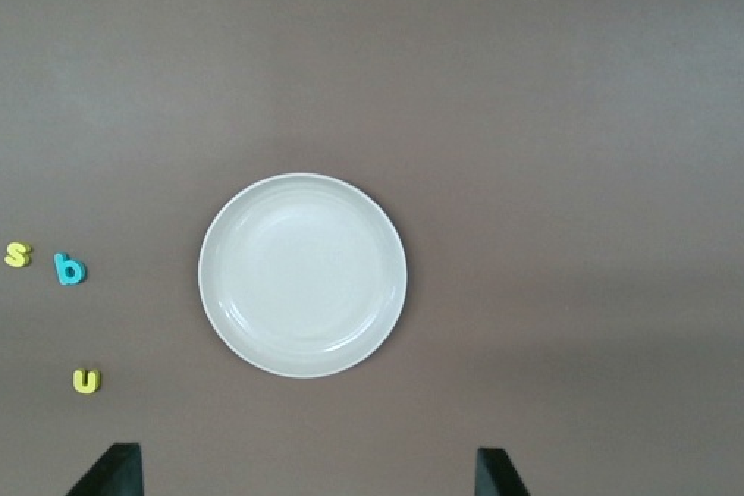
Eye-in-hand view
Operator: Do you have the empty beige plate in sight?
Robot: yes
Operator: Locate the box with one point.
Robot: I don't see the box anywhere in the frame.
